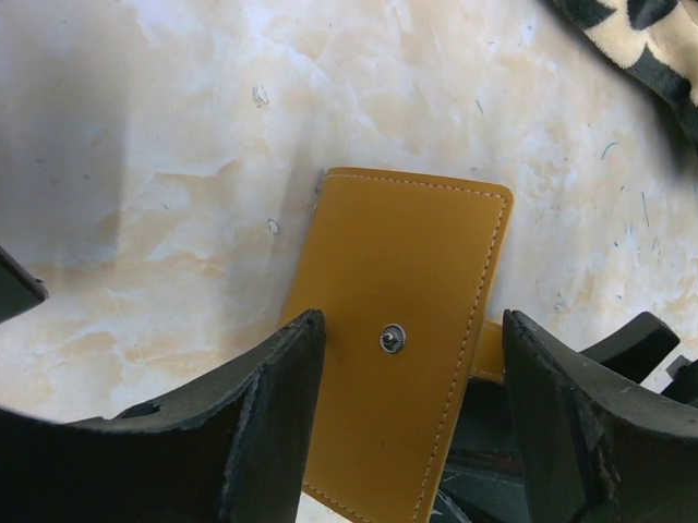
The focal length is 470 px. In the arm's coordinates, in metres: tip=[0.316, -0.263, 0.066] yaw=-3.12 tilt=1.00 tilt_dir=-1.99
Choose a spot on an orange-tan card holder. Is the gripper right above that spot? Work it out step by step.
Orange-tan card holder: pixel (410, 240)
Spot straight below the gripper: (412, 322)
Error right in the image ≈ 0.002 m
Error up in the image ≈ 0.026 m
Image right, in the arm's axes = (cos(yaw), sin(yaw)) = (cos(-3.12), sin(-3.12)) = (-1.000, -0.022)
Image up, in the arm's axes = (-sin(yaw), cos(yaw)) = (0.022, -1.000)
Move = error right × image right + error up × image up = 0.002 × (-1.000, -0.022) + 0.026 × (0.022, -1.000) = (-0.001, -0.026) m
Goal = tip + move = (0.316, -0.263) + (-0.001, -0.026) = (0.315, -0.289) m
Distance to move = √((-0.001)² + (-0.026)²) = 0.026 m
Lined up (within 0.02 m)? 0.026 ≥ 0.02, so no
